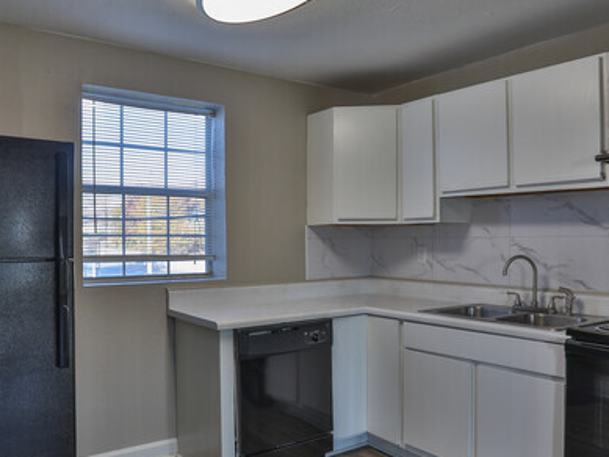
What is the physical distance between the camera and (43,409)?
221 cm

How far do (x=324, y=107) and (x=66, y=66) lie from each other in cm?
172

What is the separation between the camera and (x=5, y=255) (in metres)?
2.16

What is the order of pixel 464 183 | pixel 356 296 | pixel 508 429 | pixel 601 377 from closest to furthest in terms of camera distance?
pixel 601 377, pixel 508 429, pixel 464 183, pixel 356 296

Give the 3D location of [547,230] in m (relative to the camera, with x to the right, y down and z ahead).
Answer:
(1.36, 0.01, 3.04)

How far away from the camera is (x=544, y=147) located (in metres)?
2.69

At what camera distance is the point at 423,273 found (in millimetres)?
3807

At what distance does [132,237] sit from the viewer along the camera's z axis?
3.28m

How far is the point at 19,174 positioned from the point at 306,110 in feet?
7.08

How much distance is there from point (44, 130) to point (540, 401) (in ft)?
9.07

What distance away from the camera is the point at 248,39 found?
3087mm

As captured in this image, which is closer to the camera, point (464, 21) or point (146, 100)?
point (464, 21)

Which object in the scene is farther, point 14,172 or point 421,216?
point 421,216

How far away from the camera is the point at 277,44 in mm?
3155

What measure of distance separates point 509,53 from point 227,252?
208cm

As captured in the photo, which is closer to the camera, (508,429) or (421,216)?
(508,429)

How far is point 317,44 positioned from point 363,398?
6.79ft

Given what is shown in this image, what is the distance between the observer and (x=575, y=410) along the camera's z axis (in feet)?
7.01

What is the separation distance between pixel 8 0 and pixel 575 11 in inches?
104

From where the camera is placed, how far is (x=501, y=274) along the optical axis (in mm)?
3284

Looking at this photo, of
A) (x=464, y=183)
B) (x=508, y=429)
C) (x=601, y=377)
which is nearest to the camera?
(x=601, y=377)

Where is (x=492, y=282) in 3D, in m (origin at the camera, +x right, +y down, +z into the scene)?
(1.15, 0.33, 3.33)

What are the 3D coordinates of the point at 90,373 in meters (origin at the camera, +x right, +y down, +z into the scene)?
(-1.17, 0.79, 3.08)
